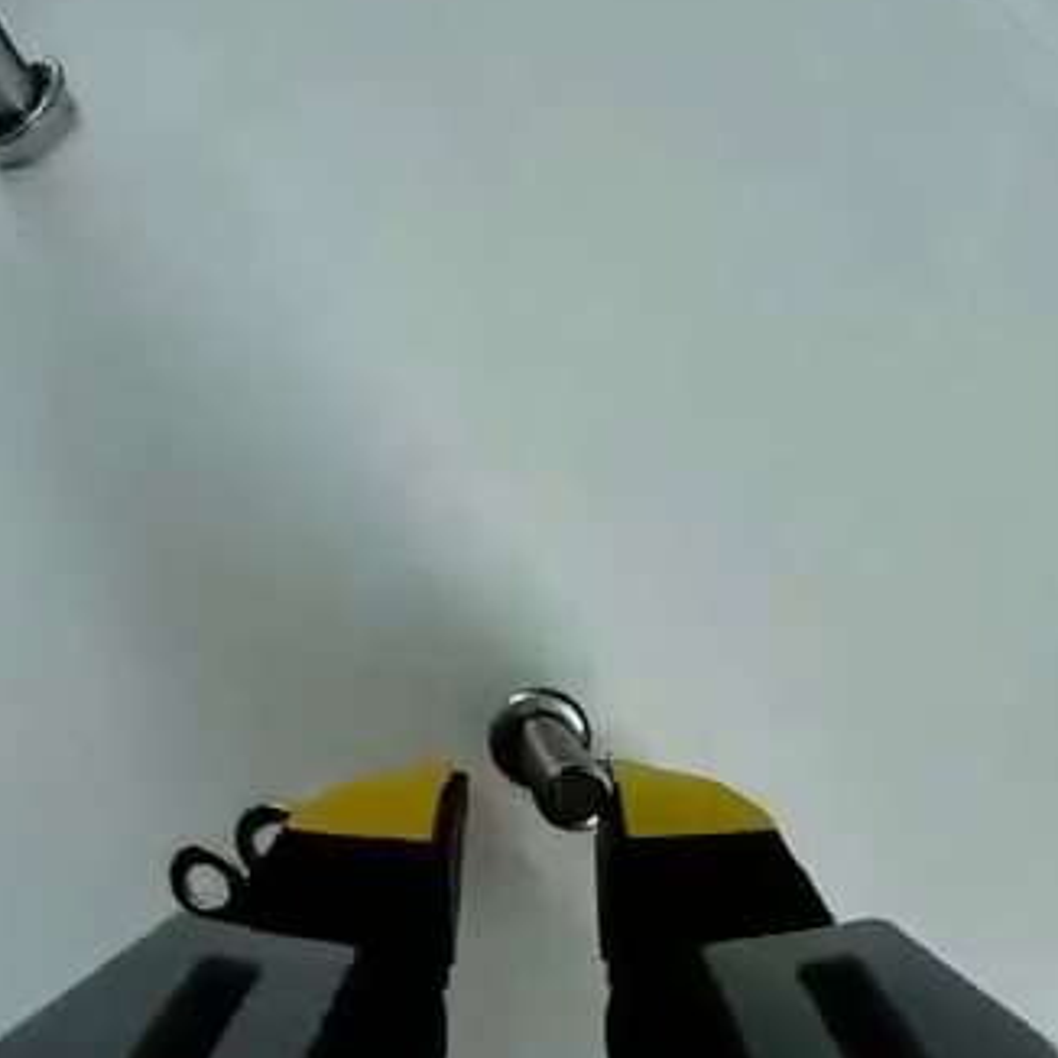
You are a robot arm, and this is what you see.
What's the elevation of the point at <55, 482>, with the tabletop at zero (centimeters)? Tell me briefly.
It's 0.0 cm up.
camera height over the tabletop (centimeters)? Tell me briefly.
It's 14.5 cm up.
